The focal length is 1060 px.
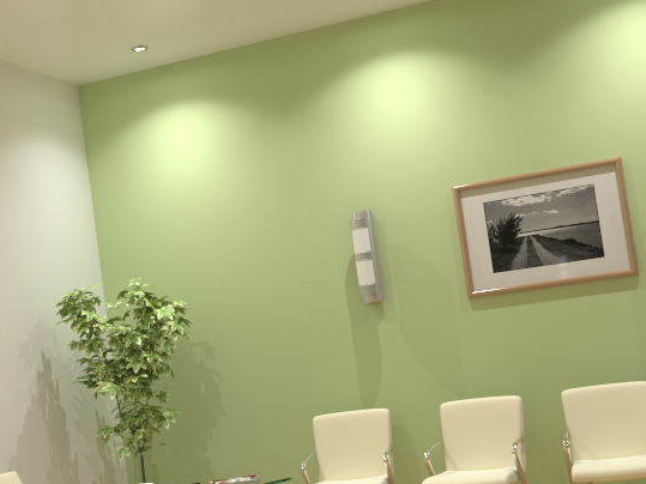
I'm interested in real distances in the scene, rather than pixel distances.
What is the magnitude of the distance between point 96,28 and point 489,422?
3281mm

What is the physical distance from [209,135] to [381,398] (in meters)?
2.09

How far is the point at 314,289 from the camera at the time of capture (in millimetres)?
6888

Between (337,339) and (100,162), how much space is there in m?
2.12

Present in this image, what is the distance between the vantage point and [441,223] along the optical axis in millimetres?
6654

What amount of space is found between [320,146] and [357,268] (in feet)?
2.80

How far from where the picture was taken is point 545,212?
646cm

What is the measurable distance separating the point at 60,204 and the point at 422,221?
2.39 metres

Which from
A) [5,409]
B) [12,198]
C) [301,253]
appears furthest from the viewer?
[301,253]

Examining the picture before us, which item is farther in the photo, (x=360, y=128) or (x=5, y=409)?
(x=360, y=128)

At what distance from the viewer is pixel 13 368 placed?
6194 millimetres

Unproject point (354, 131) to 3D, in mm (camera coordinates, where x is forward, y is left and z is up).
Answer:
(6848, -196, 706)

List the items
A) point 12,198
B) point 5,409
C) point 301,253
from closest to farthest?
point 5,409 < point 12,198 < point 301,253

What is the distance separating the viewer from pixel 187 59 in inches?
285

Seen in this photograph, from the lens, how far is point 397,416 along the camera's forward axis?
22.0ft

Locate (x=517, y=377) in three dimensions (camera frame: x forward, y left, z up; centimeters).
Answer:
(648, -117, -82)

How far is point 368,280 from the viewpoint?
6638 millimetres

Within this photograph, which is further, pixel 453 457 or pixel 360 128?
pixel 360 128

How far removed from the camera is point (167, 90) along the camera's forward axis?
7263 mm

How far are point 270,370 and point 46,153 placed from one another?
2053 mm

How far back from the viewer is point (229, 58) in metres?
7.13

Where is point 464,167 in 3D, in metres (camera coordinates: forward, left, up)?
(6.62, -0.87, 0.46)

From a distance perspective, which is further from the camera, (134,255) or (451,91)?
(134,255)
